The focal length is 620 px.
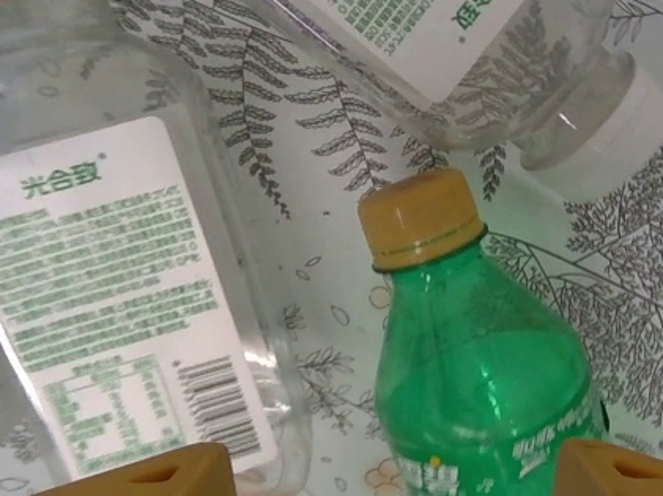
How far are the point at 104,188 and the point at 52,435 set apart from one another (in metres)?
0.065

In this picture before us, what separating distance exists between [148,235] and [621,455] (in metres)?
0.112

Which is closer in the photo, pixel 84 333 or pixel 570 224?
pixel 84 333

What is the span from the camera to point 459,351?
15.4 cm

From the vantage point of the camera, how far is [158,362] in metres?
0.159

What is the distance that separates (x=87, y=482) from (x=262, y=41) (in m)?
0.135

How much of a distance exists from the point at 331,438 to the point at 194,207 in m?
0.101

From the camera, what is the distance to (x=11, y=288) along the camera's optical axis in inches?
6.03

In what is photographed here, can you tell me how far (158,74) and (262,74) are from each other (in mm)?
42

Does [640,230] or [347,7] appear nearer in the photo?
[347,7]

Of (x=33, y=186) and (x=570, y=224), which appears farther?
(x=570, y=224)

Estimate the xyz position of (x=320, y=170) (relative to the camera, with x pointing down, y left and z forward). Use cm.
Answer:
(-2.4, 0.3, 19.0)

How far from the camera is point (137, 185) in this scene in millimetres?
147

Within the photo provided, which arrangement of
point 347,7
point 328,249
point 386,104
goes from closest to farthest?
point 347,7
point 386,104
point 328,249

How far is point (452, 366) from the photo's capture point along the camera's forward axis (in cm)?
15.3

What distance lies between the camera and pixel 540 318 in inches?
6.27

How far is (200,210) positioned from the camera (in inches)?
5.94

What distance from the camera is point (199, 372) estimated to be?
159 mm

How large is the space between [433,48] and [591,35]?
1.61 inches

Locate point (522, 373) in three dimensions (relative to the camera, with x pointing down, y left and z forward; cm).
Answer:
(3.1, -4.7, 15.0)

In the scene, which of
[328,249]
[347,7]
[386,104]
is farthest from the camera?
[328,249]

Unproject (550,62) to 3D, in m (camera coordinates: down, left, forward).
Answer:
(-0.045, -0.053, 0.147)

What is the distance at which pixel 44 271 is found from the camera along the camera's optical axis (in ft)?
0.500
